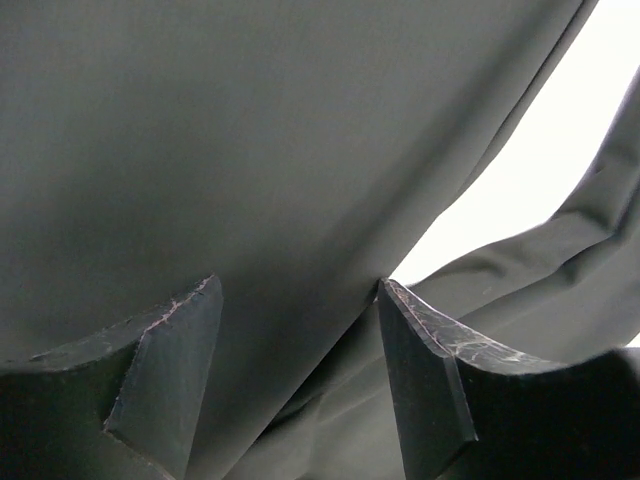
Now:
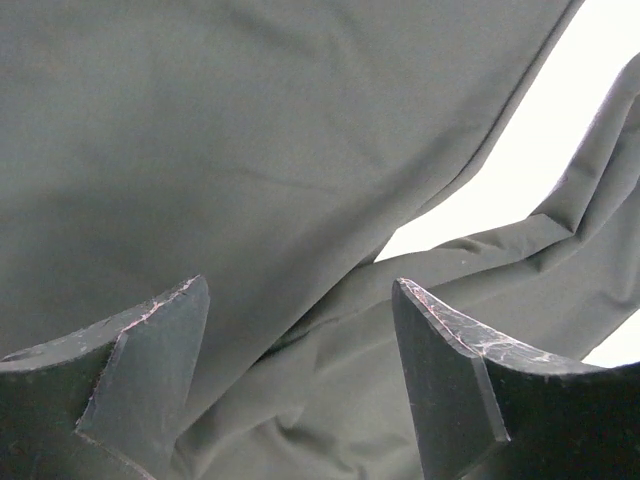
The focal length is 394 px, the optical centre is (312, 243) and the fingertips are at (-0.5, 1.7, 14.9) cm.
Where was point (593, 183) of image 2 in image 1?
[634, 172]
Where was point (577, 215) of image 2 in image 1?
[615, 212]
